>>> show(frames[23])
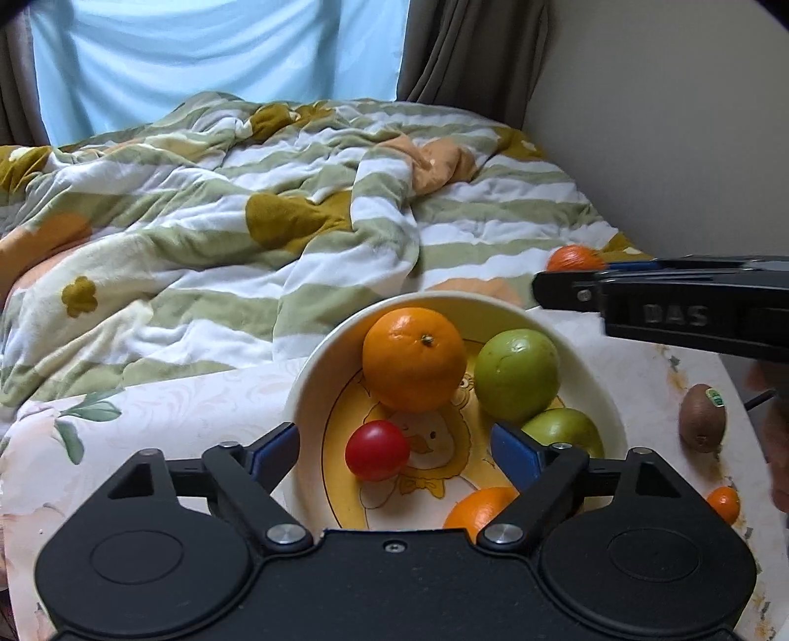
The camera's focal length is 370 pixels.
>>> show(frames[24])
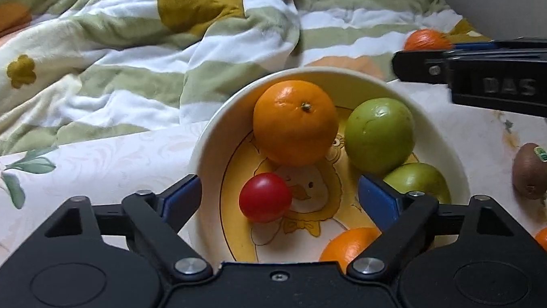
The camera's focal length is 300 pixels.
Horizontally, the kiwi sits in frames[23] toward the right.
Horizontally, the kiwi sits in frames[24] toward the right.
